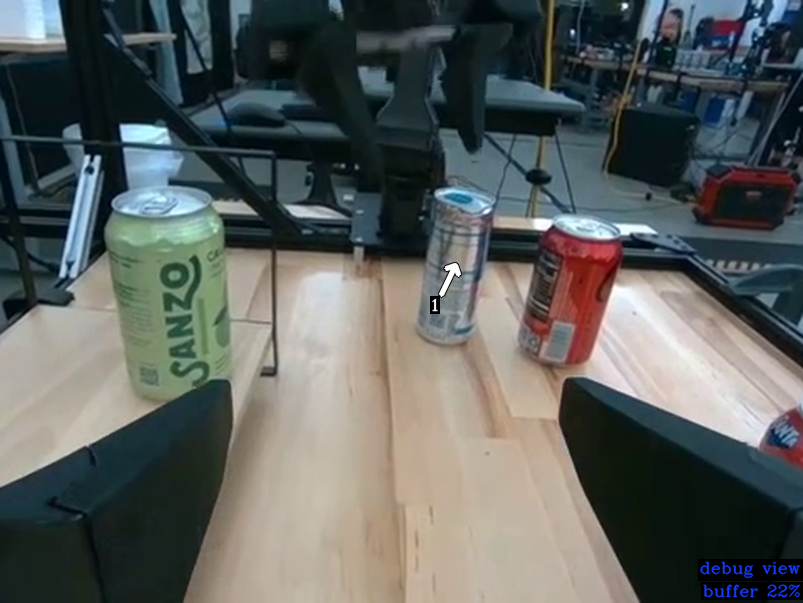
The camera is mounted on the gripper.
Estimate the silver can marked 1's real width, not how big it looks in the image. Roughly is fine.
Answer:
Approx. 2 in
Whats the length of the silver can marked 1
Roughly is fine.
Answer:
Approx. 5 in
